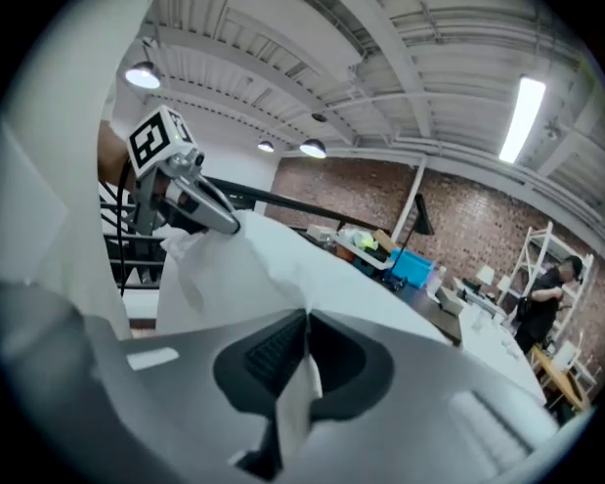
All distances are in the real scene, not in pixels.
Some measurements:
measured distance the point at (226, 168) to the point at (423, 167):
5.98 meters
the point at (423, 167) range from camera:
1.98 meters
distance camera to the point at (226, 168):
4.85 meters
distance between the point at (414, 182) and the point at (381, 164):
0.92 meters
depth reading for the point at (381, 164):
2.74 meters
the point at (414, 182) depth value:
2.13 meters
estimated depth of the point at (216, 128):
3.93 meters
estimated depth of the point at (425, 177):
2.07 meters
